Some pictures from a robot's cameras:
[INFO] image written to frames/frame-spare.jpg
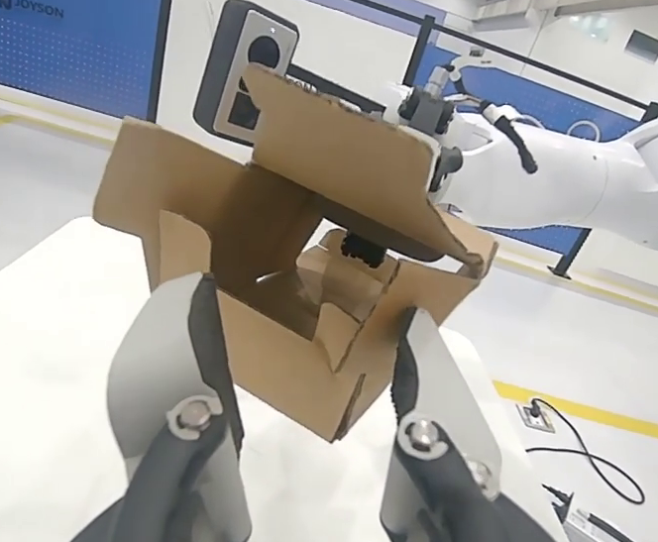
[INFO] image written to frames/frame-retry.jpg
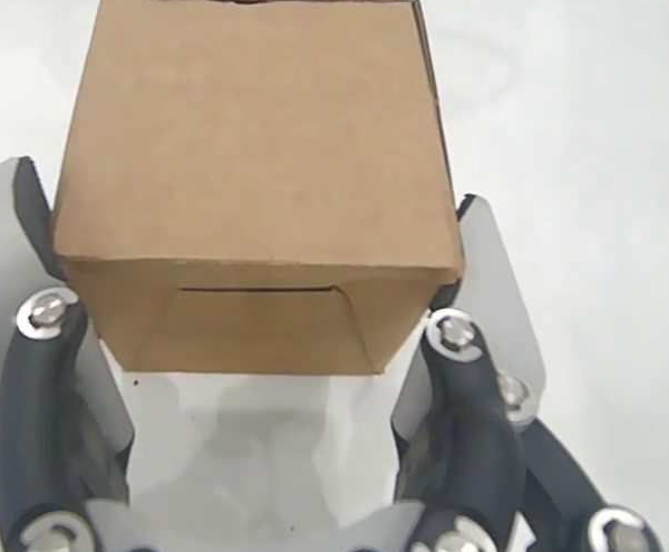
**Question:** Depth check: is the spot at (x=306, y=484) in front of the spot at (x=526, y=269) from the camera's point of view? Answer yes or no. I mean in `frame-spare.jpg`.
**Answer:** yes

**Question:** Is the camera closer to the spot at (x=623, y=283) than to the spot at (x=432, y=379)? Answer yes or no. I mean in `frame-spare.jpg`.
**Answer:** no

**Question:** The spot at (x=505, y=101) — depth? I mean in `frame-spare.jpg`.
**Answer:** 9.3 feet

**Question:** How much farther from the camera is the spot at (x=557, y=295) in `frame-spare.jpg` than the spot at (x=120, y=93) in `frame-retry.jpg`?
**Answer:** 9.4 feet

